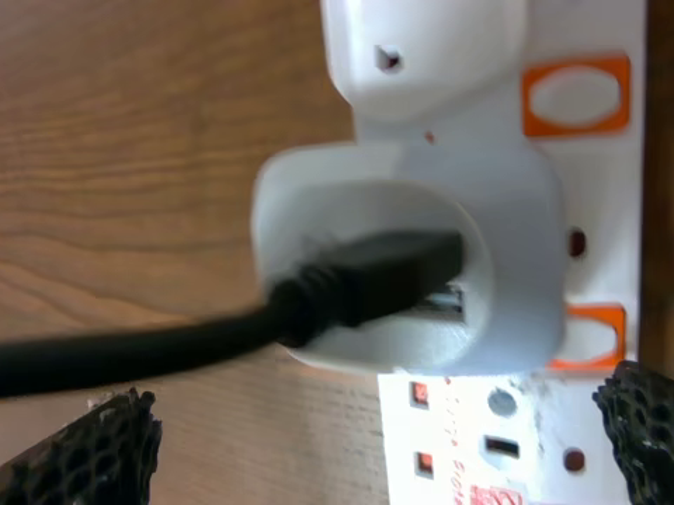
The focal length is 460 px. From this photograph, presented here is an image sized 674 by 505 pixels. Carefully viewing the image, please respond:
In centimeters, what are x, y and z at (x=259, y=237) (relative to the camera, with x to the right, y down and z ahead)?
(-1.7, -0.3, 10.3)

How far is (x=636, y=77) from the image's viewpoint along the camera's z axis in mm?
90

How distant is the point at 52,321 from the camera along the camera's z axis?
0.921 ft

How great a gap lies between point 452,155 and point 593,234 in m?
0.04

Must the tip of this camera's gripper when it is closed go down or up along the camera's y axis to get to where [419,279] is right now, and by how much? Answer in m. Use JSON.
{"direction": "up", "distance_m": 0.031}

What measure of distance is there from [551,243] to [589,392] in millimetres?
51

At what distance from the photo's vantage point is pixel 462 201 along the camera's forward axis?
0.07 metres

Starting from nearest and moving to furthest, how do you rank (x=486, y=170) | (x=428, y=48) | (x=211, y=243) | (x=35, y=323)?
(x=486, y=170)
(x=428, y=48)
(x=211, y=243)
(x=35, y=323)

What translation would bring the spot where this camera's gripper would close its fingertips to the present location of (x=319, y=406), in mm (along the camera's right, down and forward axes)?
(-12, 26, 86)

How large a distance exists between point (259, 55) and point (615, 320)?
0.450ft

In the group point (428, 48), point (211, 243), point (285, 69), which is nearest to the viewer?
point (428, 48)

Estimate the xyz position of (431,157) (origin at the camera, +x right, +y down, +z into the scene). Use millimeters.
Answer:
(17, -17, 82)

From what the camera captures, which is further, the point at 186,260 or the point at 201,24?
the point at 186,260

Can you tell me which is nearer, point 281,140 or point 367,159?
point 367,159

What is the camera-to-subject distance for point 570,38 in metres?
0.09

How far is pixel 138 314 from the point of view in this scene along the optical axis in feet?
0.76

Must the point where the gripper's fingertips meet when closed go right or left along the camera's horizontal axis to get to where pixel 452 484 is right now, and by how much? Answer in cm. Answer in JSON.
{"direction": "right", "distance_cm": 2.8}

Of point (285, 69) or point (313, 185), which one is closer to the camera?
point (313, 185)

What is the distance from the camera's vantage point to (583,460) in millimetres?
107

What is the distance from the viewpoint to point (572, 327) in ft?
0.33

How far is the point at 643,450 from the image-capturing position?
7.0 cm

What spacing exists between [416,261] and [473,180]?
0.03 metres

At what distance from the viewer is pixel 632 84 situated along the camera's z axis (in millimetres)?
90

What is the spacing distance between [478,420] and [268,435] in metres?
0.11

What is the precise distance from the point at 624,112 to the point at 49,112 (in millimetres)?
252

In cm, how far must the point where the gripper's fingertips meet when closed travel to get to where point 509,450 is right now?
4.7

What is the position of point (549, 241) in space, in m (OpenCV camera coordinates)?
(0.036, -0.002, 0.074)
